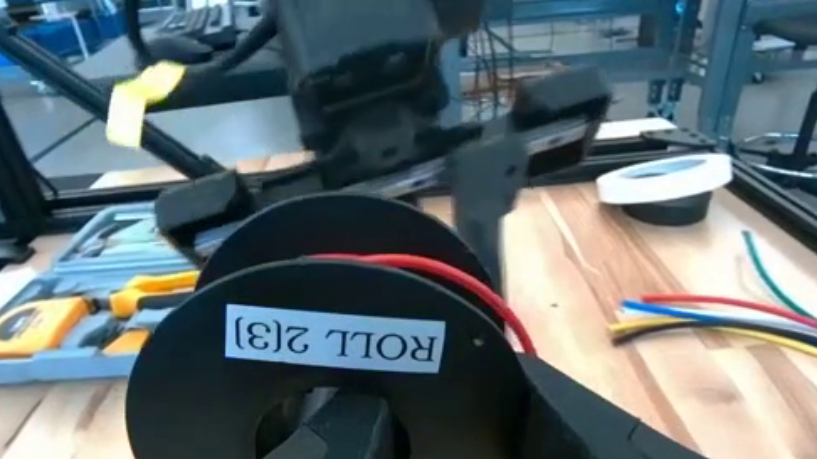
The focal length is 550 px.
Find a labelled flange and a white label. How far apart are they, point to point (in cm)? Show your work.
Labelled flange: pixel (202, 394), depth ≈ 9.1 cm
White label: pixel (273, 335), depth ≈ 8.8 cm
Offset in the image plane ≈ 1.6 cm
Depth offset = 9.1 − 8.8 = 0.3 cm
Straight-line distance = √(offset in the image plane² + depth offset²) = √(1.6² + 0.3²) = 1.6 cm
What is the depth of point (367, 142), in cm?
21.6
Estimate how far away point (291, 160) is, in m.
0.709
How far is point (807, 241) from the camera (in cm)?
43.9
